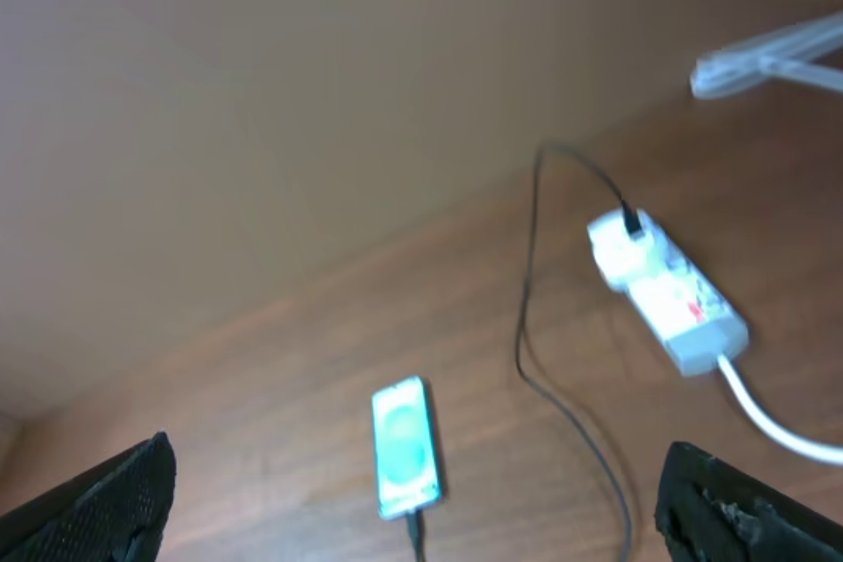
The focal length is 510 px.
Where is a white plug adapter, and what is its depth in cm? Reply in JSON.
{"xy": [697, 325], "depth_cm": 45.2}
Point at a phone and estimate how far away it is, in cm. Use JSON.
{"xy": [409, 489], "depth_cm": 50.8}
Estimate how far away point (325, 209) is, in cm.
76.4
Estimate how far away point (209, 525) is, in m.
0.608
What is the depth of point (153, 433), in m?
0.783
